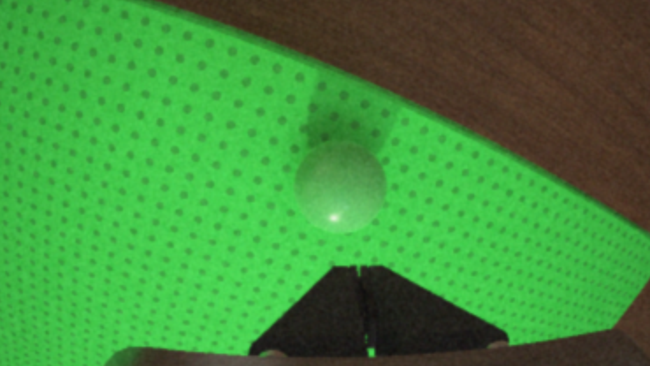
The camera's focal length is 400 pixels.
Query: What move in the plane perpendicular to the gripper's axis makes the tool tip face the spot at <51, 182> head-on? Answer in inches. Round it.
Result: left 6 inches, up 0 inches
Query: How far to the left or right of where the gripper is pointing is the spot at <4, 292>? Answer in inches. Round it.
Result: left 10 inches
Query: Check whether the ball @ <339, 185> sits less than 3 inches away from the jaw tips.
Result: yes
